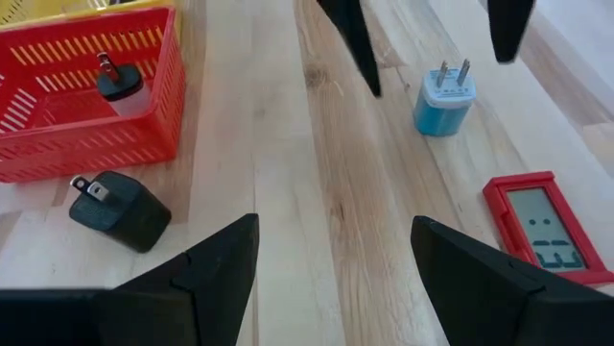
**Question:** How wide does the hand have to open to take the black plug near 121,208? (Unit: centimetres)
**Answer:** 3.2cm

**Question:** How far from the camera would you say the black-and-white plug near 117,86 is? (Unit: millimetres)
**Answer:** 219mm

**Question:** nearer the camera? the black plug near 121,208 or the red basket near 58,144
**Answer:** The black plug

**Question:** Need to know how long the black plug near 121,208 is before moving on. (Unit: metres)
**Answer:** 0.055m

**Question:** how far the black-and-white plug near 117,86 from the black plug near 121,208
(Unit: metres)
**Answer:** 0.105m

